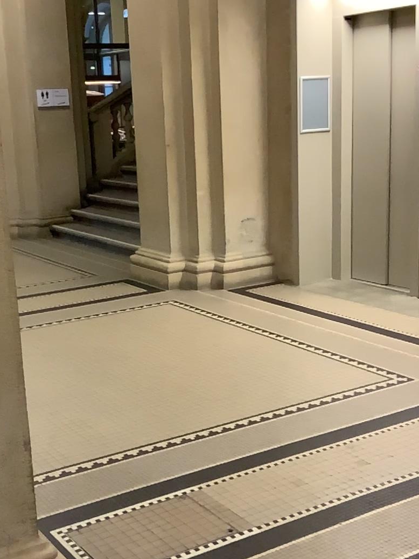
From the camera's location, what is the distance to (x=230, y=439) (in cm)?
412

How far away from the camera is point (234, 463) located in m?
3.84

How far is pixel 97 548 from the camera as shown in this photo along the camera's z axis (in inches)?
123

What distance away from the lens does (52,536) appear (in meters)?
3.21

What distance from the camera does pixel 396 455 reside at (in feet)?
12.6
